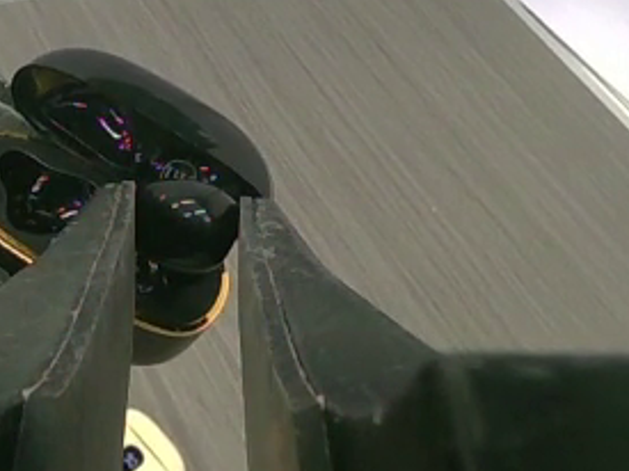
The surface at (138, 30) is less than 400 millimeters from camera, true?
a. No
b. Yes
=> a.
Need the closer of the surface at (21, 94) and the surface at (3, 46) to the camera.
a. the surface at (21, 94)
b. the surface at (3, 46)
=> a.
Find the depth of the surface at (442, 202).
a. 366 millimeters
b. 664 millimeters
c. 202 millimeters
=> b.
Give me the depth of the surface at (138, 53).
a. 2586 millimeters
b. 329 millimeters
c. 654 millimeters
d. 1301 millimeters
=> c.
